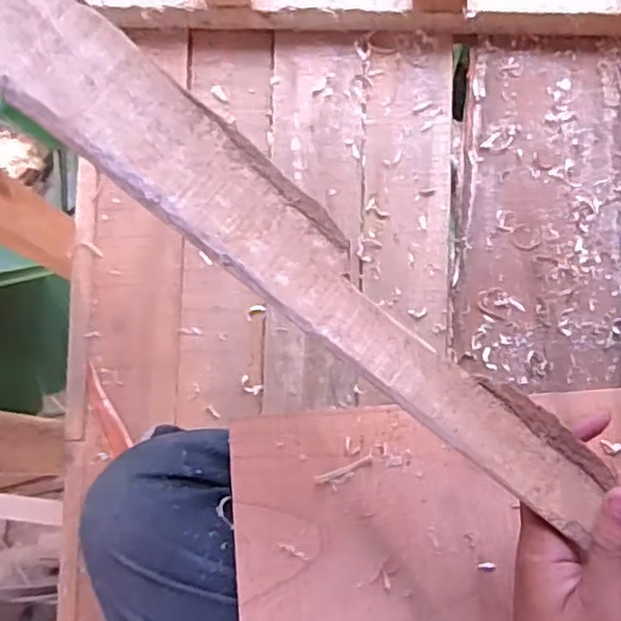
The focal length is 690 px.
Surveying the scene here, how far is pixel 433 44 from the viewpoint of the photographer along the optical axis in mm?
714

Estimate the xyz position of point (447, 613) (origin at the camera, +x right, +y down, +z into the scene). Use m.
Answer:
(0.080, 0.179, 0.388)

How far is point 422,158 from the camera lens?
0.698m

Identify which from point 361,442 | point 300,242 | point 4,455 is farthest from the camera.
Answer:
point 4,455

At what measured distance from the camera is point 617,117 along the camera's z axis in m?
0.670

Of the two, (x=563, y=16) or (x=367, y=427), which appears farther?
(x=563, y=16)

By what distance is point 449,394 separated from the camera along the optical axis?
11.72 inches

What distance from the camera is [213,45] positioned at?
767 mm

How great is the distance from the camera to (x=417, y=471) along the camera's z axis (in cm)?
41.2

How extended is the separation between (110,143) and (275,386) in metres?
0.380

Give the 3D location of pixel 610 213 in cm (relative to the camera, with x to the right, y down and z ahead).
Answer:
(28.9, -9.5, 64.9)

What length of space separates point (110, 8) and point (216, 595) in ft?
1.871

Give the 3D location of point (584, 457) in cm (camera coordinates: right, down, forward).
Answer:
(12.0, 6.4, 28.5)

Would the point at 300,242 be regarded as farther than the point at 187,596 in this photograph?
No

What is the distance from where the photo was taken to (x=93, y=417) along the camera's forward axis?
0.713 meters

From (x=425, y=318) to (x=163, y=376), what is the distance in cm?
26.1

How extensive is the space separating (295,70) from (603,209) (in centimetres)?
33.6

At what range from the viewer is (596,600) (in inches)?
10.47

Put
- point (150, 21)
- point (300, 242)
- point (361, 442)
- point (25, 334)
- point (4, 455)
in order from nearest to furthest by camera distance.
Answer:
point (300, 242) → point (361, 442) → point (4, 455) → point (150, 21) → point (25, 334)

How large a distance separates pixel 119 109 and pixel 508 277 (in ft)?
1.390

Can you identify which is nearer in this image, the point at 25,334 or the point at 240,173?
the point at 240,173

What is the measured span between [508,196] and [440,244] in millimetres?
83

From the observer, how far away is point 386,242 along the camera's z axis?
687 mm
